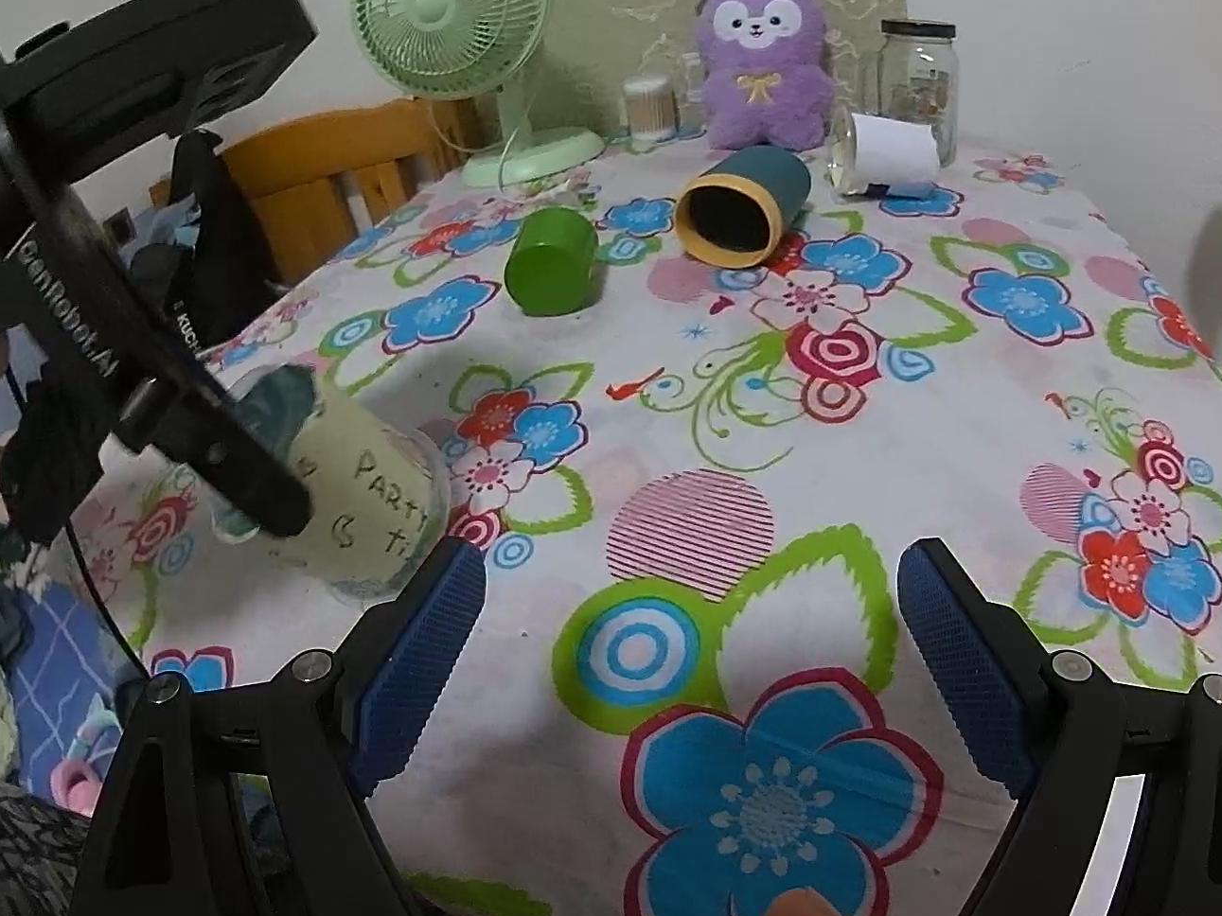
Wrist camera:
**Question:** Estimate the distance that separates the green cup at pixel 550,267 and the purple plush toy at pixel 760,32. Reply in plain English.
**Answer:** The 3D distance between the green cup at pixel 550,267 and the purple plush toy at pixel 760,32 comes to 37.8 centimeters.

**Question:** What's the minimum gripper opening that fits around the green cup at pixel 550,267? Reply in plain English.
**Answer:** The real-world width of the green cup at pixel 550,267 is close to 4.8 centimeters.

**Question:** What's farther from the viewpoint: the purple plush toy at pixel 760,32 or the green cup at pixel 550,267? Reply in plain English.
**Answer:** Checking the purple plush toy at pixel 760,32 against the green cup at pixel 550,267, the farther from the camera turns out to be the purple plush toy.

